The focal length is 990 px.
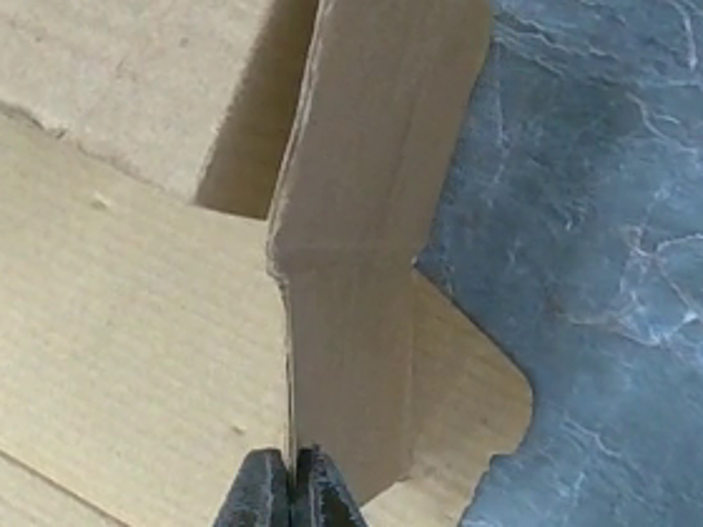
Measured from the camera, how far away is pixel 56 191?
23.2cm

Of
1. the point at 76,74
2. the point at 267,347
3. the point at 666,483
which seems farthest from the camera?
the point at 267,347

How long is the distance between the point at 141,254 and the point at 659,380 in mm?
116

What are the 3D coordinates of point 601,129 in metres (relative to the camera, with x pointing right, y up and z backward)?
(0.050, 0.026, -0.202)

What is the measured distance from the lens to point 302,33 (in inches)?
5.00

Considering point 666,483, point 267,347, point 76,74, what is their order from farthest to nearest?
point 267,347 > point 666,483 > point 76,74

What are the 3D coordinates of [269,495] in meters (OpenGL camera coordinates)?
(-0.010, -0.029, -0.121)

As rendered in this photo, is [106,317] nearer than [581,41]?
No

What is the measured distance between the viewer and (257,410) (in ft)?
0.716

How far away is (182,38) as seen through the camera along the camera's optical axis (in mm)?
126

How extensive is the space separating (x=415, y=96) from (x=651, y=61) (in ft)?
0.195

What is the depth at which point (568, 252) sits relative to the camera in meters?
0.203

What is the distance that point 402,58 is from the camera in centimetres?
15.4

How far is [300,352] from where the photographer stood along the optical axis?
14.3cm

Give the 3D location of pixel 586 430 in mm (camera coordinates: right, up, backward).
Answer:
(48, -34, -201)

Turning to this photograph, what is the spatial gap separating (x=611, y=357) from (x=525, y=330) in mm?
18

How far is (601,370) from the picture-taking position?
0.201m

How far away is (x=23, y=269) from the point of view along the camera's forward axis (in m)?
0.234

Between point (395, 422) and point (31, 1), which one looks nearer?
point (31, 1)

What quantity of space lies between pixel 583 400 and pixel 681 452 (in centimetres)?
2.2

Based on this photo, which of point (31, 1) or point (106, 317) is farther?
point (106, 317)

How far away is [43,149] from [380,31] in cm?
11.8

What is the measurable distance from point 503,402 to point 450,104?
0.204 ft
